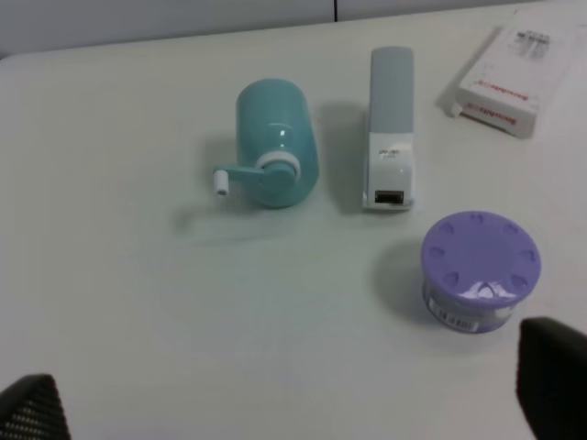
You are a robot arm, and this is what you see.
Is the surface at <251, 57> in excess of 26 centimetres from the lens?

Yes

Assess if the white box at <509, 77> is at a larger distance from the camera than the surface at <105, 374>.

Yes

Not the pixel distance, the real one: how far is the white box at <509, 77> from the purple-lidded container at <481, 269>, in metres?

Approx. 0.240 metres

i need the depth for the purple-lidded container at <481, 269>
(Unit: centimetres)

Approx. 36.9 centimetres

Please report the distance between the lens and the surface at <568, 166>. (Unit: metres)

Approx. 0.494 metres

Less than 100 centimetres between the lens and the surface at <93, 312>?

Yes

